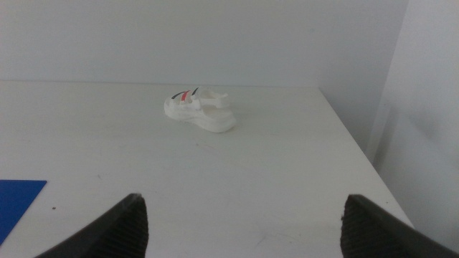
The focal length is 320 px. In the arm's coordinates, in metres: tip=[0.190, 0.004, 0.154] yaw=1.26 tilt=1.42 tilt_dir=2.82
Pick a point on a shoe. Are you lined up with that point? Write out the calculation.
Shoe: at (199, 112)
Spot straight below the gripper: below the image
Error right in the image: about -0.046 m
Error up in the image: about 0.346 m
Image right, in the arm's axes = (cos(yaw), sin(yaw)) = (cos(1.26), sin(1.26)) = (0.306, 0.952)
Image up, in the arm's axes = (-sin(yaw), cos(yaw)) = (-0.952, 0.306)
Move = error right * image right + error up * image up = -0.046 * (0.306, 0.952) + 0.346 * (-0.952, 0.306) = (-0.343, 0.062) m
Goal = tip + move = (0.190, 0.004) + (-0.343, 0.062) = (-0.153, 0.066) m
Distance to move = sqrt((-0.343)^2 + 0.062^2) = 0.349 m
Lined up (within 0.02 m)? 0.349 >= 0.02, so no
